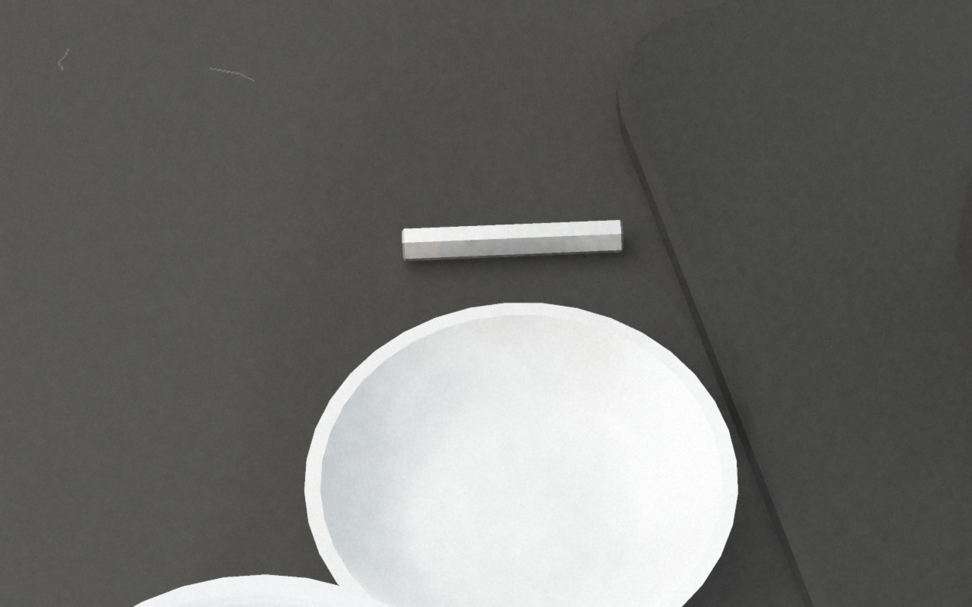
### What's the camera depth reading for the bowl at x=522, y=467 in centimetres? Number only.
50.1

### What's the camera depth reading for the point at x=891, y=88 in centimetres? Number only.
55.0

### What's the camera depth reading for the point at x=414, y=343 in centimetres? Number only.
50.2

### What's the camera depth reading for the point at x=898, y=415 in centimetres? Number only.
49.9

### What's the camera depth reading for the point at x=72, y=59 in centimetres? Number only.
57.5

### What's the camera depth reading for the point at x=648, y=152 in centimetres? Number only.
54.1

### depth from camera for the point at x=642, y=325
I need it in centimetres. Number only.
52.6

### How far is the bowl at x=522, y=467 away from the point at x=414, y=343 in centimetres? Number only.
3.2

